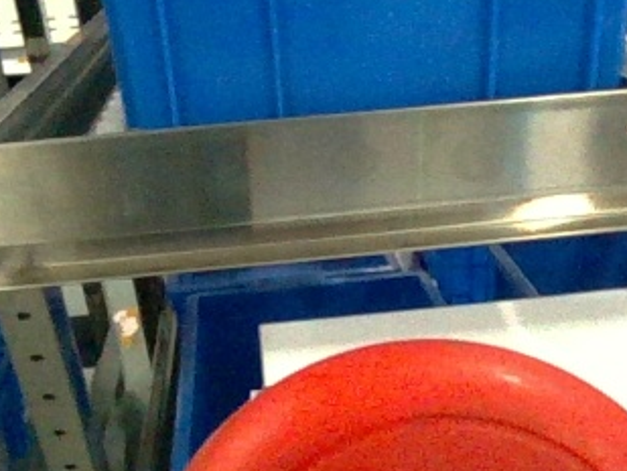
> Let me know whether the surface at (181, 19) is farther from the camera than 70 cm.
No
> Looking at this photo, what's the depth of the surface at (528, 59)? Report lengths in centimetres.
About 53.0 cm
> I want to know how far the surface at (528, 59) is from the surface at (96, 220). Report lengths in centimetres.
About 29.4 cm
> Is it the case that the surface at (510, 388) lies farther from the camera than the surface at (303, 45)?
No
> Please tell me whether the surface at (96, 220) or the surface at (492, 287) is farther from the camera.
The surface at (492, 287)
> how far is it the surface at (181, 19) to the surface at (575, 92)
Report lengths in centimetres.
About 25.5 cm
